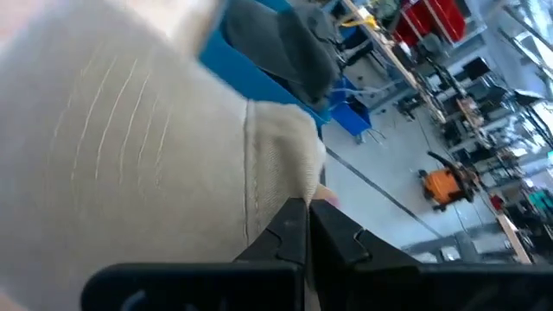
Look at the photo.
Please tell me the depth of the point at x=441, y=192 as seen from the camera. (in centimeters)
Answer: ~353.5 centimeters
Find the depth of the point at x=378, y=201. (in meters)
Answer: ~2.629 meters
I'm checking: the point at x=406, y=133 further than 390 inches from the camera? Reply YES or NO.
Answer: NO
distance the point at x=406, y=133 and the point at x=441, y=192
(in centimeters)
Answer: ~104.0 centimeters
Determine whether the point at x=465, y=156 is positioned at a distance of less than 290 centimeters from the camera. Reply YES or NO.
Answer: NO
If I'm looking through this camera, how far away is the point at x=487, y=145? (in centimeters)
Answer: ~405.6 centimeters
